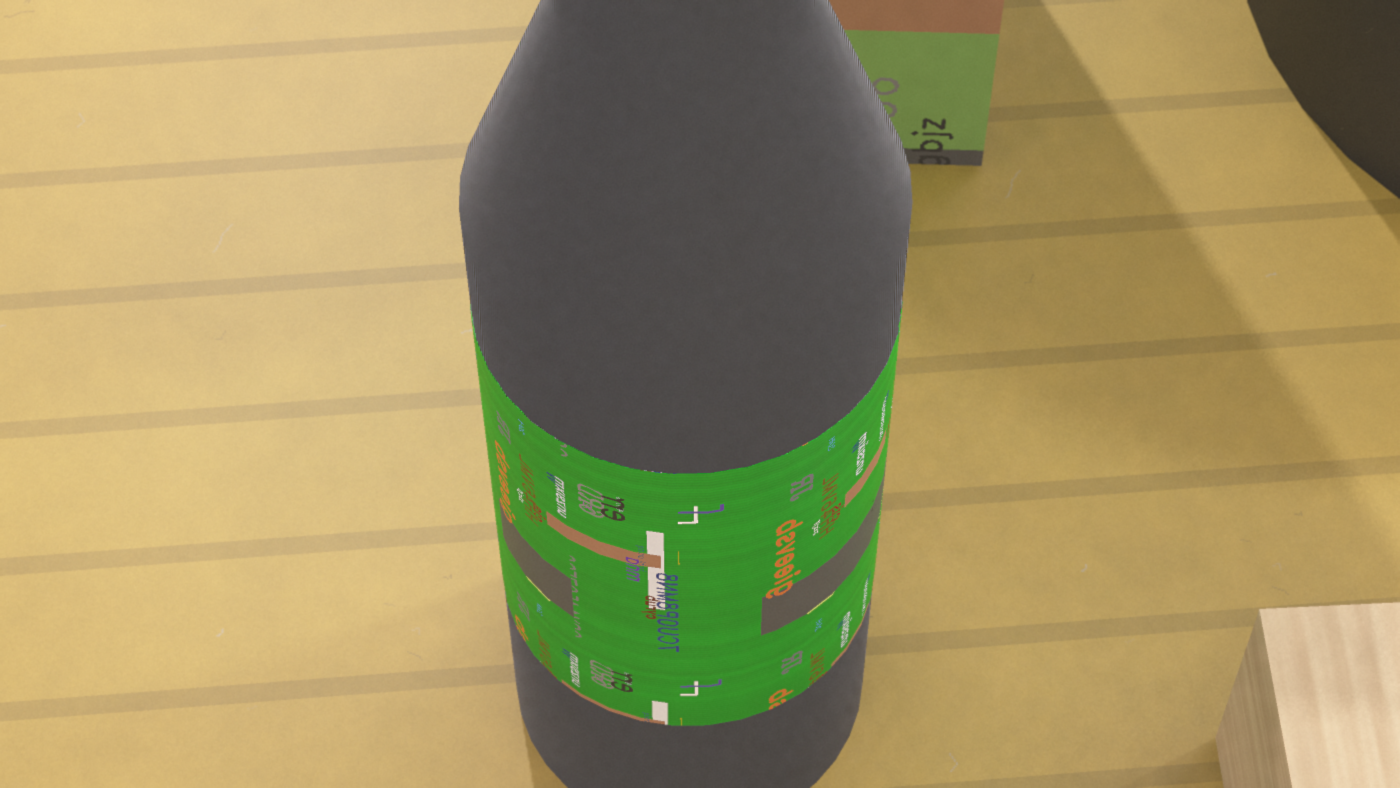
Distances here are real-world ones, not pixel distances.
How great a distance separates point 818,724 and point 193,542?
0.121 m

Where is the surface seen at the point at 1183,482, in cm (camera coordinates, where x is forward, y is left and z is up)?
(51.0, -8.7, -1.6)

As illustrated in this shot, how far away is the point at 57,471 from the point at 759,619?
0.523 feet

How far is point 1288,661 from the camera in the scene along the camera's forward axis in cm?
43.9

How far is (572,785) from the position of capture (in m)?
0.475

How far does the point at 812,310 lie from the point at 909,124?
0.617 ft

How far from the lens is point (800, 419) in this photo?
1.223ft

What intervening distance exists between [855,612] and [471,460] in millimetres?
100

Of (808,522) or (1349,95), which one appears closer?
(808,522)

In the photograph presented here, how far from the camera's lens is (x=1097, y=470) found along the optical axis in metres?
0.511

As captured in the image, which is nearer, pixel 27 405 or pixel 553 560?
pixel 553 560

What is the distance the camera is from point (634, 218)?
343 millimetres

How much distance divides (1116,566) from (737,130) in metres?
0.189

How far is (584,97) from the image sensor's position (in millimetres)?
337

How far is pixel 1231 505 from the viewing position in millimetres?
507

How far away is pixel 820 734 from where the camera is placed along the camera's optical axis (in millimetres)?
462

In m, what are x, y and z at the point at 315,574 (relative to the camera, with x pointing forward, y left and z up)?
(0.500, 0.068, -0.032)

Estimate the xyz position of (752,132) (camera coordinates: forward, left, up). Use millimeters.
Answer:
(337, -6, 31)

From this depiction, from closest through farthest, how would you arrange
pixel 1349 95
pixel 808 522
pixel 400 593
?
1. pixel 808 522
2. pixel 400 593
3. pixel 1349 95

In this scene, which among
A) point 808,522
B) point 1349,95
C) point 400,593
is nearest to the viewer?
point 808,522

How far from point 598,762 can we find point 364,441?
88mm

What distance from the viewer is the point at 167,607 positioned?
0.496m

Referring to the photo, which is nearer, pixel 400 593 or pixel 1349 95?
pixel 400 593
